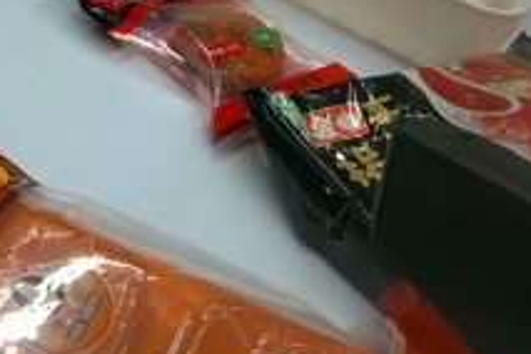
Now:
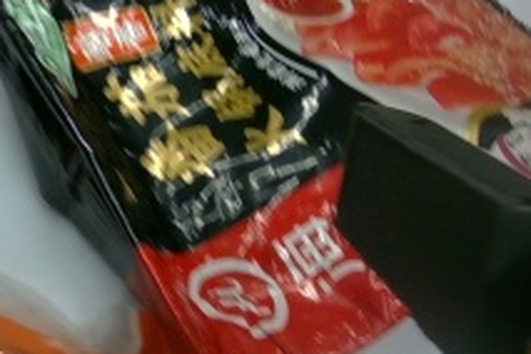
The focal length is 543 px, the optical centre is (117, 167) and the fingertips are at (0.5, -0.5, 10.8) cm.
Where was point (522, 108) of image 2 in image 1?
out of view
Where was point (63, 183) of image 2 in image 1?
[326, 226]
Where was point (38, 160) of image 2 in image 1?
[297, 211]
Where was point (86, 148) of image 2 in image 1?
[354, 199]
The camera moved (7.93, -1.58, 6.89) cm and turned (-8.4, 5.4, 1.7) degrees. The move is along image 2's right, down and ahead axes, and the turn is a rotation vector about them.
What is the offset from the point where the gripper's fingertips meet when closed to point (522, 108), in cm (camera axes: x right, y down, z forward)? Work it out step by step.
Match in image 1: out of view, so can't triangulate
Depth by eye ~ 17.4 cm
Right of the camera = (x - centre x) * depth / focal length = (522 - 117) * 17.4 / 543 = 13.0 cm
Down from the camera = (y - centre y) * depth / focal length = (108 - 167) * 17.4 / 543 = -1.9 cm
From the fingertips = (right, down, depth) - fingertips = (13.0, -1.9, 17.4) - (0.5, -0.5, 10.8) = (12.5, -1.4, 6.6) cm
Between the fingers? no
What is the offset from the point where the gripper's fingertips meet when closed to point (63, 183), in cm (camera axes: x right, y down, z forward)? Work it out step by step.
Match in image 1: (326, 226)
Lens distortion: small
Without the rotation = (326, 226) rotated by (8.4, -5.4, -1.7) degrees = (269, 140)
Shift in x = 269 - 63 = 206 px
Pixels from centre = 269 - 117 = 152 px
Depth = (focal length * move right - pixels from centre * move ahead) / shift = (543 * 7.93 - 152 * 6.89) / 206 = (4305.99 - 1047.28) / 206 = 3258.71 / 206 = 15.8 cm
Right of the camera = (x - centre x) * depth / focal length = (63 - 117) * 15.8 / 543 = -1.6 cm
Down from the camera = (y - centre y) * depth / focal length = (183 - 167) * 15.8 / 543 = 0.5 cm
From the fingertips = (right, down, depth) - fingertips = (-1.6, 0.5, 15.8) - (0.5, -0.5, 10.8) = (-2.1, 1.0, 5.0) cm
Between the fingers? no
